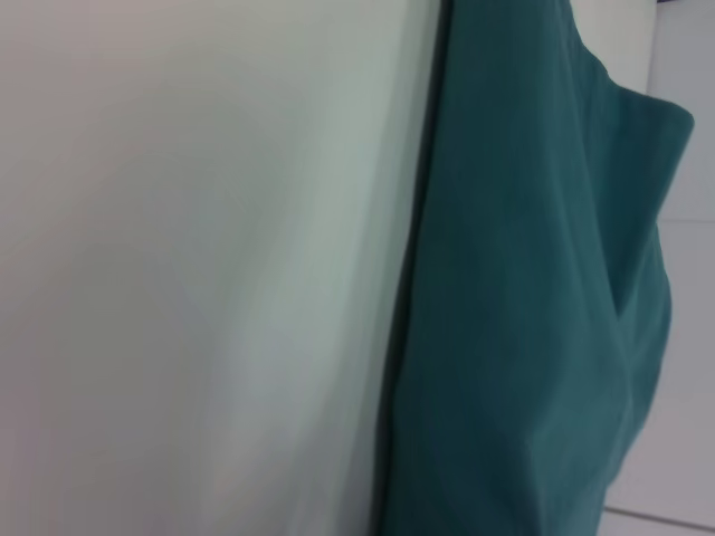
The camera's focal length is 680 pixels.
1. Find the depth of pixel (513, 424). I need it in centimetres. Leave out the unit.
19.2
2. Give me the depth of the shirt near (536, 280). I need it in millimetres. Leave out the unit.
199
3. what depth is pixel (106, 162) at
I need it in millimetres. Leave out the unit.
100
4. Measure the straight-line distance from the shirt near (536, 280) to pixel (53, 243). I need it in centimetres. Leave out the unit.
14.2
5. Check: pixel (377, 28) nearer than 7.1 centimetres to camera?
no
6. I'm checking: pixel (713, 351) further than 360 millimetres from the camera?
yes
